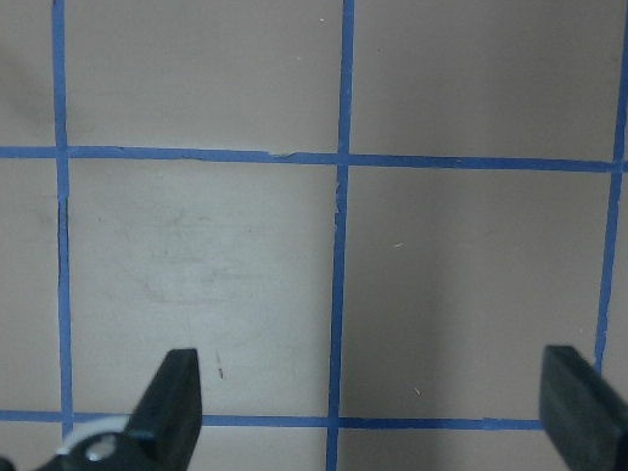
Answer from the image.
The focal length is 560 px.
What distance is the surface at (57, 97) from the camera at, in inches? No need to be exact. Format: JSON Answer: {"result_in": 19}
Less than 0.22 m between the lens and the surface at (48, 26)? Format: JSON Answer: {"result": false}
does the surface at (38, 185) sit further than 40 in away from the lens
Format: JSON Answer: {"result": false}
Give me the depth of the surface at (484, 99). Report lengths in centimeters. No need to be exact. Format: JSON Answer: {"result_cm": 49}
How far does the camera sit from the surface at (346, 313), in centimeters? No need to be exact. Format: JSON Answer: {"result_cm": 50}
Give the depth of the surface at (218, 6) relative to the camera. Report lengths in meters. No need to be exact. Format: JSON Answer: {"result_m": 0.48}
